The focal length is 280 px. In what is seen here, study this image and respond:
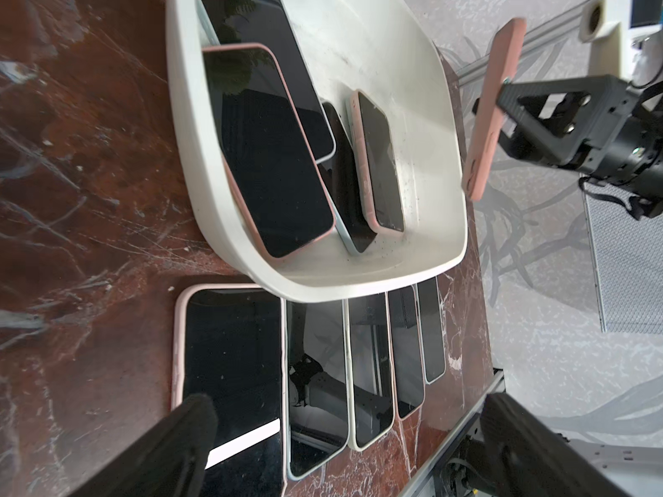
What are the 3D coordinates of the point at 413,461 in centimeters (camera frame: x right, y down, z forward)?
(10.6, 25.5, 35.6)

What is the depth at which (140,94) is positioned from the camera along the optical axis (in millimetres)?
185

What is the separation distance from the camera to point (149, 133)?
18.6 cm

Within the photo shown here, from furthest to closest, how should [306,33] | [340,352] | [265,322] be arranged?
[306,33] → [340,352] → [265,322]

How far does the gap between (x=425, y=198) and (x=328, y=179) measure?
19.2 centimetres

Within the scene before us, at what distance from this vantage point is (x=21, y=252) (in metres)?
0.141

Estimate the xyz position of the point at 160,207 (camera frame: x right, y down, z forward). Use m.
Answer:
(-0.108, -0.024, 0.185)

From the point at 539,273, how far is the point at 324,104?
63.7 cm

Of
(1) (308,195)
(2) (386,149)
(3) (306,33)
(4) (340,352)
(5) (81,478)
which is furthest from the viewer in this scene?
(2) (386,149)

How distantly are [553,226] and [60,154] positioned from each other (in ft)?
2.643

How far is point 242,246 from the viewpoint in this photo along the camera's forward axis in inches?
5.27

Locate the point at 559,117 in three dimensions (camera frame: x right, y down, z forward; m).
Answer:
(0.205, -0.110, 0.242)

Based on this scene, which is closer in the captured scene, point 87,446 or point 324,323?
point 87,446

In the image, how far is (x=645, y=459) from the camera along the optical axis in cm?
30.3

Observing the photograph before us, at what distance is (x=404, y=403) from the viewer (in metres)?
0.336

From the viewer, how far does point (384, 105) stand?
40.6 centimetres

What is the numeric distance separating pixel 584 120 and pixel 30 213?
37.2 cm

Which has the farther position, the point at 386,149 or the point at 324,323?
the point at 386,149

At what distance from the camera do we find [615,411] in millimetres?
547

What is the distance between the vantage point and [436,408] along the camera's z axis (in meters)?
0.418

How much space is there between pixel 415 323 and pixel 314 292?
264 millimetres

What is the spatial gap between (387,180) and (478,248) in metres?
0.452

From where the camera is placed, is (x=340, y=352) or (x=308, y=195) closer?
(x=308, y=195)
